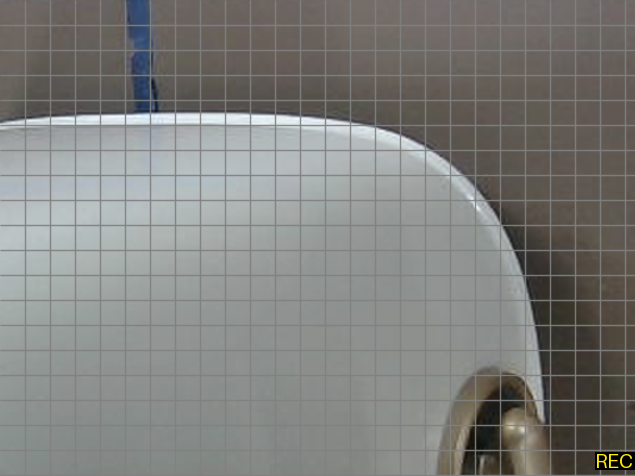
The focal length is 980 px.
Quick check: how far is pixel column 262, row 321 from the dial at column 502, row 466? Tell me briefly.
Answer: They're about 2.6 inches apart.
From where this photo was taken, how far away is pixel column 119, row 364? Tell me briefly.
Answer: The depth is 5.8 inches.
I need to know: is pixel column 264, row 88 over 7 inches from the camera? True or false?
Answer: True.
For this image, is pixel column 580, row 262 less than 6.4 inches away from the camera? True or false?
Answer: False.
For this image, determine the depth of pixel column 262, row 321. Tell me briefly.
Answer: About 6.6 inches from the camera.
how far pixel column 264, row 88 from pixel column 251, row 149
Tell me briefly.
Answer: Just about 2.4 inches.
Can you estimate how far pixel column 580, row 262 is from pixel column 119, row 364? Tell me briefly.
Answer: Estimated: 4.7 inches.
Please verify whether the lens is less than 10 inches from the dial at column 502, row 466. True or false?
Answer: True.
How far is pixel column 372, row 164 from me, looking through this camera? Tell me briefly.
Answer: Maybe 8.3 inches.
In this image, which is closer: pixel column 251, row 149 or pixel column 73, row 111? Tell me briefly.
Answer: The closer one is pixel column 251, row 149.
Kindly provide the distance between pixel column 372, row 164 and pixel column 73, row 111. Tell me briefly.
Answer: I get 5.8 inches.
